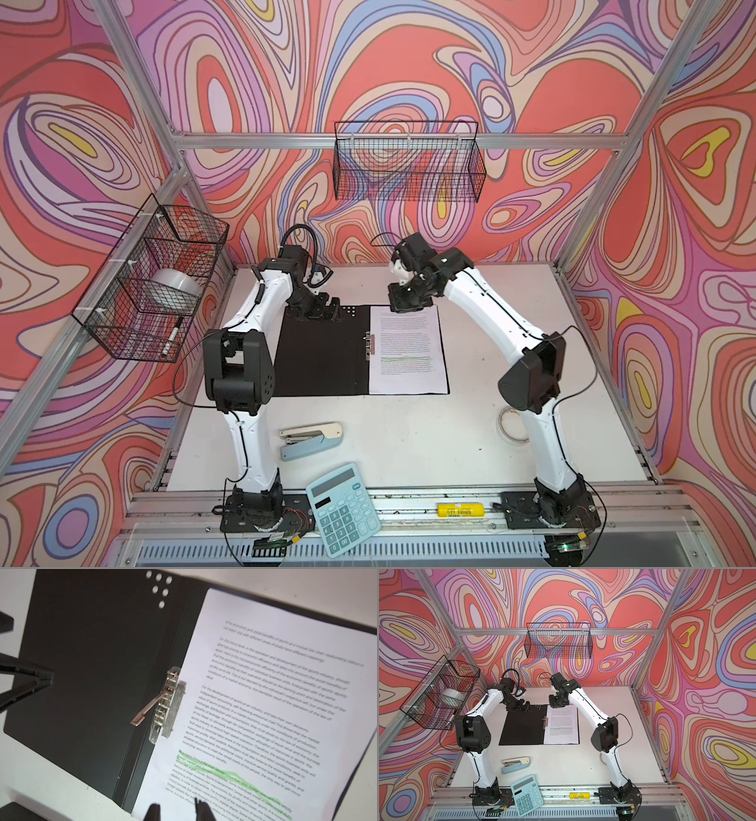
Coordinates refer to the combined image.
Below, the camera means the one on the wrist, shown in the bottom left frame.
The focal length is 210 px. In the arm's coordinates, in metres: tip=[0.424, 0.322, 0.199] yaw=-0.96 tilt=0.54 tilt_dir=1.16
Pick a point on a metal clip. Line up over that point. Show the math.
Metal clip: pixel (167, 707)
Where the gripper would land: (217, 733)
Error right in the image ≈ -0.065 m
Error up in the image ≈ 0.031 m
Image right, in the arm's axes = (cos(yaw), sin(yaw)) = (cos(-0.96), sin(-0.96)) = (0.574, -0.819)
Image up, in the arm's axes = (-sin(yaw), cos(yaw)) = (0.819, 0.574)
Move = error right × image right + error up × image up = -0.065 × (0.574, -0.819) + 0.031 × (0.819, 0.574) = (-0.012, 0.071) m
Goal = tip + move = (0.424, 0.322) + (-0.012, 0.071) = (0.412, 0.393) m
Length of the move = √((-0.012)² + 0.071²) = 0.072 m
Lined up before moving (within 0.02 m)? 0.072 ≥ 0.02, so no
